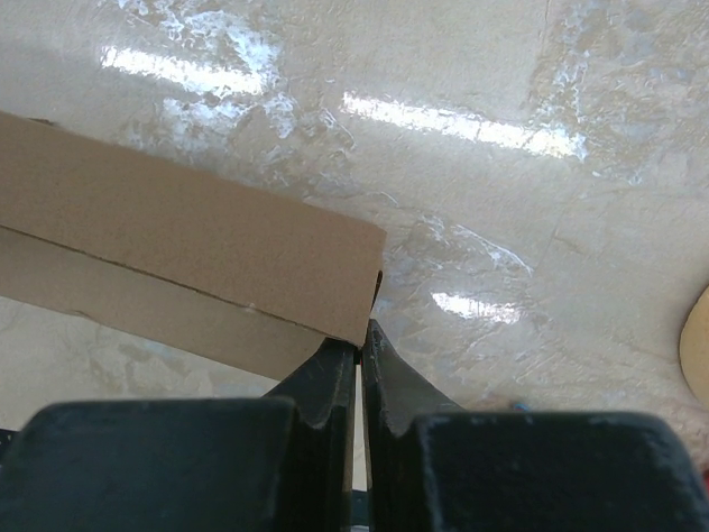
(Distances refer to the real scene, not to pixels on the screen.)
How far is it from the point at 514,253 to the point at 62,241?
0.204 meters

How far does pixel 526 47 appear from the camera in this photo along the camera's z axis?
8.51 inches

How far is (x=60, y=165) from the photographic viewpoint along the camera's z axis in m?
0.138

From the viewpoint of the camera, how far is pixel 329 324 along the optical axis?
0.392 ft

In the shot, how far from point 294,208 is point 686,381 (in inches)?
9.95

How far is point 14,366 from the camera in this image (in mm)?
263

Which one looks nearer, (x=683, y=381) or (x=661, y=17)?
(x=661, y=17)

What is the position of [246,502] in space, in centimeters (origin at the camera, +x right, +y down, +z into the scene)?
(-0.7, 1.6, 2.9)

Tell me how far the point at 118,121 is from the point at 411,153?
0.502 ft

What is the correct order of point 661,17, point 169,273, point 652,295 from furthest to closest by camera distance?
1. point 652,295
2. point 661,17
3. point 169,273

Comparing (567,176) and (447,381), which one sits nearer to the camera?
(567,176)

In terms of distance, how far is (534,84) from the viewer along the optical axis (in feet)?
0.720

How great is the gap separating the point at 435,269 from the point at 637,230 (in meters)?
0.110

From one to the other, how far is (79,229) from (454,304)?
0.183 m

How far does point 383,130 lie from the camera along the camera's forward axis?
22.7cm

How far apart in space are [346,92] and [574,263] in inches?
5.98

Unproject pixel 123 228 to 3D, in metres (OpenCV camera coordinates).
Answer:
(-0.066, -0.011, 0.127)

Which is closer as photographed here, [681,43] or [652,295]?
[681,43]

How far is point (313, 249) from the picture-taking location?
0.133 meters

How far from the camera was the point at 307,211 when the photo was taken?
0.142 meters

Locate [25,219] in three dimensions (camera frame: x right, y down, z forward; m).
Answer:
(-0.092, -0.013, 0.124)

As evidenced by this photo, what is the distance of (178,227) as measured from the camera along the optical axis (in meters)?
0.130

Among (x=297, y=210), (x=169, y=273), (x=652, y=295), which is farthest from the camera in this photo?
(x=652, y=295)
